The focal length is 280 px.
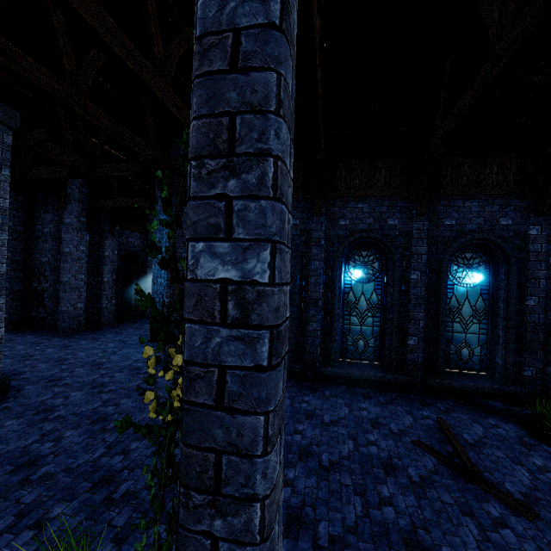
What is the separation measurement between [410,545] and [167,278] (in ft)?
28.0

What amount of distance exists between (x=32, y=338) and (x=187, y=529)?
15814 millimetres

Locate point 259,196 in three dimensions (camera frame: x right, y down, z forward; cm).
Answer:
(-7, -36, 126)

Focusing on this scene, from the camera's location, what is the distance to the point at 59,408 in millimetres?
6508

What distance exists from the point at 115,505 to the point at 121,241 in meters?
16.3

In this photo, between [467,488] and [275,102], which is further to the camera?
[467,488]

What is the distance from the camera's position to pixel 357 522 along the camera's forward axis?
378 centimetres

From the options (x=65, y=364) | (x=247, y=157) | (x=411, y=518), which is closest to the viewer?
(x=247, y=157)

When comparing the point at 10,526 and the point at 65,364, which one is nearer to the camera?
the point at 10,526

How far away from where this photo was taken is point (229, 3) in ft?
4.28

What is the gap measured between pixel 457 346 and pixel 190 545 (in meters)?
9.23

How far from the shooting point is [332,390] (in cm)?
821

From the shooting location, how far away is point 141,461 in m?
4.80

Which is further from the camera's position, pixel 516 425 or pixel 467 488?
pixel 516 425

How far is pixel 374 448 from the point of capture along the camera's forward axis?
215 inches

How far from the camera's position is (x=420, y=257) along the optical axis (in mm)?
8141

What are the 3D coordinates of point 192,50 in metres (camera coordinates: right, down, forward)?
(-1.99, -5.39, 6.60)

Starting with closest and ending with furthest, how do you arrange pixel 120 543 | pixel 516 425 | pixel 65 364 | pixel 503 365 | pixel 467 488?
pixel 120 543 < pixel 467 488 < pixel 516 425 < pixel 503 365 < pixel 65 364

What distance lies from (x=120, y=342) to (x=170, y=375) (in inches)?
524

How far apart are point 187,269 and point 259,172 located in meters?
0.58

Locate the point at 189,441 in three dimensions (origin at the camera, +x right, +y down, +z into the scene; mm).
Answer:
(-412, 797, 1325)

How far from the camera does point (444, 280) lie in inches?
308

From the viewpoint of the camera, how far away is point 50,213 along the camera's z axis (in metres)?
14.5
